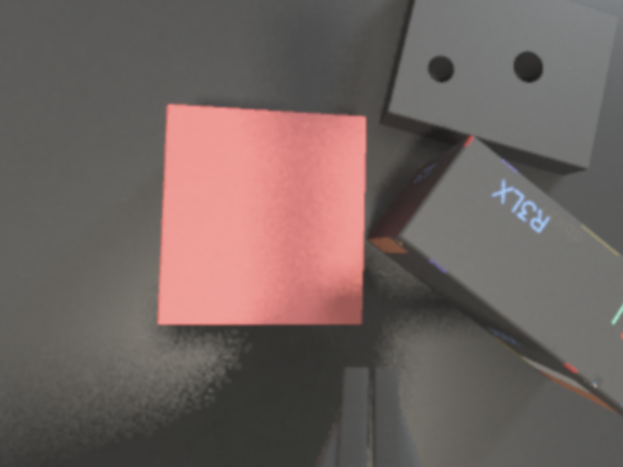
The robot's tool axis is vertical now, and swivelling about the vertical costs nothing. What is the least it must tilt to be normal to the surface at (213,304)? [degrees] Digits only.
0

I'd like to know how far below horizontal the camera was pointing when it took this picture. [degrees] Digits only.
87

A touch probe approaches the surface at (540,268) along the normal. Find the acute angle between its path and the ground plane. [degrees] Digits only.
90

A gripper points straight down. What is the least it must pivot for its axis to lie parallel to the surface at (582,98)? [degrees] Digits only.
90

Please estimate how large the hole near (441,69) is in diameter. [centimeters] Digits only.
1

